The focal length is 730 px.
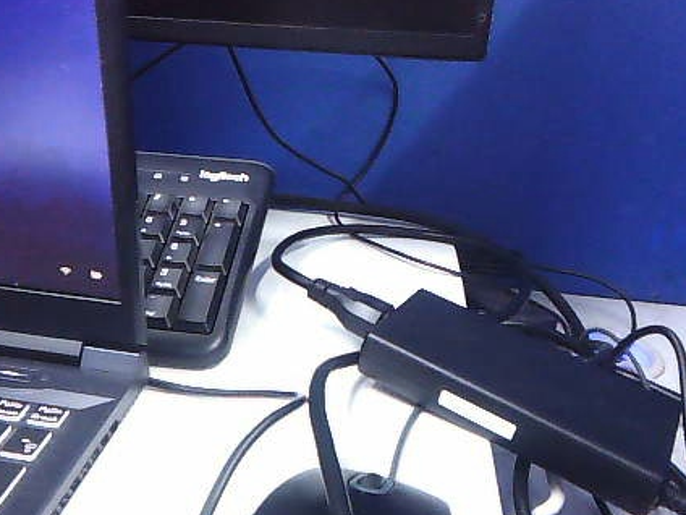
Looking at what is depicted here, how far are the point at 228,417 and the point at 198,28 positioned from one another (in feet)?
0.661

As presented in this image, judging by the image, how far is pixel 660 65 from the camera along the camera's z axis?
46.1cm

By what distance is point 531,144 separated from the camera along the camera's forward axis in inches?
19.26

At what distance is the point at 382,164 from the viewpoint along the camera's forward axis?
19.84 inches

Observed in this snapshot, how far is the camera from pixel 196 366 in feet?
1.045

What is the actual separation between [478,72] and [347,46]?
0.136 m

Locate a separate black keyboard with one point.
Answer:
(193, 253)

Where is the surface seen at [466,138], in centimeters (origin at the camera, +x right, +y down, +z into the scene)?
(8.1, -7.8, 49.1)

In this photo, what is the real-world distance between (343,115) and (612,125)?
0.170m

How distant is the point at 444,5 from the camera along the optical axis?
0.350m

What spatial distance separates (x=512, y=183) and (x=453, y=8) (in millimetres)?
176

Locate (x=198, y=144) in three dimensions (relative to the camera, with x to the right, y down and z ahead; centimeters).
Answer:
(-10.0, -7.8, 50.5)

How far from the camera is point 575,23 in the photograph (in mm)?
458

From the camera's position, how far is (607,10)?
0.454m

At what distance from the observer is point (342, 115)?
0.493m
